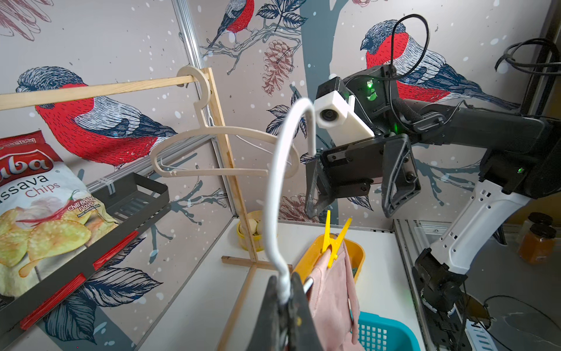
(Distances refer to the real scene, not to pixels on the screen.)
Input: how far away is point (x=128, y=201) from point (x=201, y=205)
Output: 36.0 cm
Input: Find which of point (x=201, y=205) and point (x=235, y=302) lies farther from the camera.
Output: point (x=201, y=205)
Input: I'd like the distance from the camera to point (x=250, y=299).
Output: 60.5 cm
Input: What's the distance from my viewpoint to point (x=432, y=138)?
Output: 29.6 cm
Input: I wonder if point (x=205, y=147) is further away from the camera than point (x=306, y=313). (yes/no)
Output: yes
